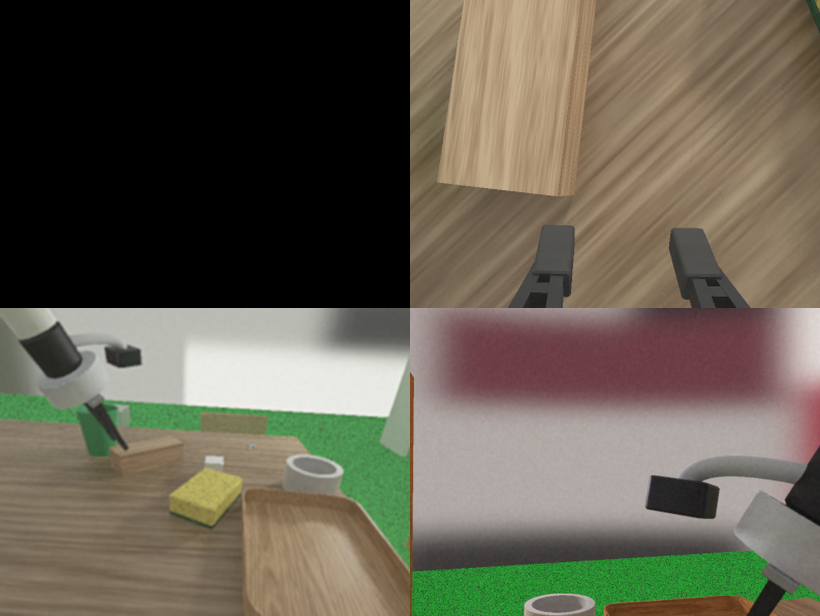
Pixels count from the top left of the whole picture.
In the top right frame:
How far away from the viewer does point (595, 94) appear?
20.4cm

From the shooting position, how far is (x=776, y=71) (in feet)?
0.654

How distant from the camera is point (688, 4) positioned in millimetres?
205

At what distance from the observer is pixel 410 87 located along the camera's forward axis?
0.691 ft

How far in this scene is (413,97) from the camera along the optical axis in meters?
0.210

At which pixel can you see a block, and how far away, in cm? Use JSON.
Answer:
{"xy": [523, 46], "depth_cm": 16.5}

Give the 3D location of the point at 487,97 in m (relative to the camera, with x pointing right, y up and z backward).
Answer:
(-0.054, 0.024, -0.164)

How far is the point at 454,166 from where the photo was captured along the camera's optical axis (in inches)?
6.39

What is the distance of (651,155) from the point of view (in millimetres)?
199

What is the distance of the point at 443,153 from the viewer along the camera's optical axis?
163 mm

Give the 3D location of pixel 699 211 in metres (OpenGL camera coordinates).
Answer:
(0.041, -0.028, -0.196)
